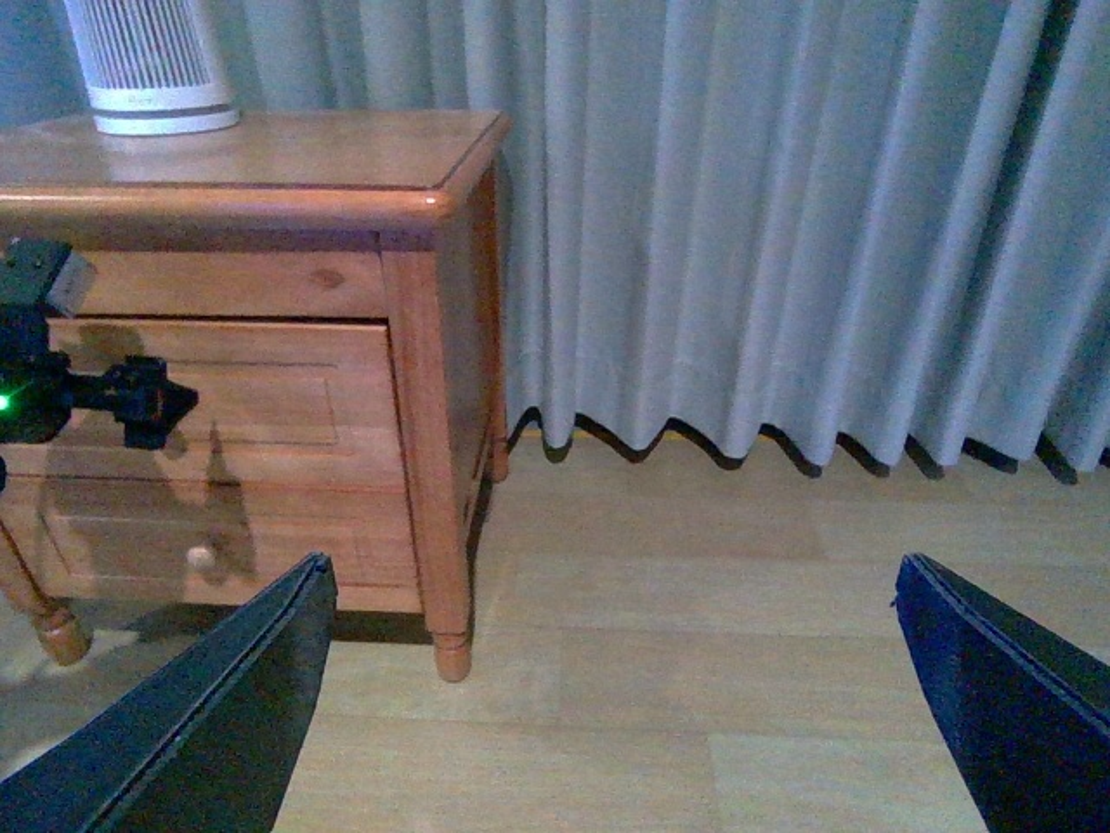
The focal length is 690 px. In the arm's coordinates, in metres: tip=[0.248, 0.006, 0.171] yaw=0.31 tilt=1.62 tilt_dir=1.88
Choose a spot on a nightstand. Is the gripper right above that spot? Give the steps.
Nightstand: pixel (425, 209)
Where the gripper would land: below the picture
Error right in the picture ≈ -0.095 m
Error up in the picture ≈ 0.380 m
Picture right, in the arm's axes = (cos(yaw), sin(yaw)) = (cos(0.31), sin(0.31)) = (0.952, 0.305)
Picture up, in the arm's axes = (-sin(yaw), cos(yaw)) = (-0.305, 0.952)
Move = error right * picture right + error up * picture up = -0.095 * (0.952, 0.305) + 0.380 * (-0.305, 0.952) = (-0.206, 0.333) m
Goal = tip + move = (0.248, 0.006) + (-0.206, 0.333) = (0.042, 0.339) m
Distance to move = sqrt((-0.206)^2 + 0.333^2) = 0.392 m
Lined up (within 0.02 m)? 0.392 >= 0.02, so no
